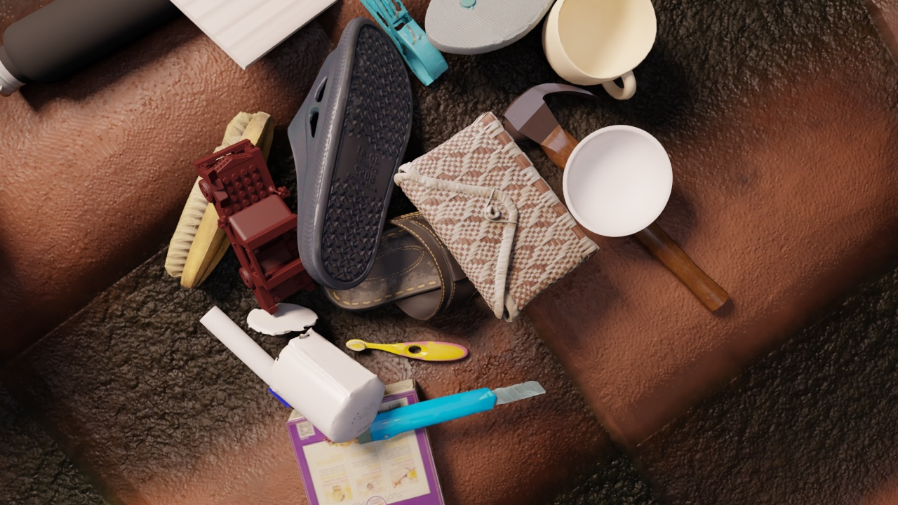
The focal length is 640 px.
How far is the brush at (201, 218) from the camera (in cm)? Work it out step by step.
Opposite edges: (260, 111), (184, 287)
Actual size parallel to the image plane ~ 19.5 cm
Apparent size = sqrt((260 - 184)**2 + (287 - 111)**2) = 192 px
Distance = focal length * actual size / apparent size = 640 * 19.5 / 192 = 65.0 cm
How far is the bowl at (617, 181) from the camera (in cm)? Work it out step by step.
Opposite edges: (617, 125), (617, 237)
Actual size parallel to the image plane ~ 11.5 cm
Apparent size = 237 - 125 = 112 px
Distance = focal length * actual size / apparent size = 640 * 11.5 / 112 = 65.7 cm
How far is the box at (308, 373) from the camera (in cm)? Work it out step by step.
Opposite edges: (251, 311), (369, 427)
Actual size parallel to the image plane ~ 17.1 cm
Apparent size = sqrt((369 - 251)**2 + (427 - 311)**2) = 165 px
Distance = focal length * actual size / apparent size = 640 * 17.1 / 165 = 66.3 cm
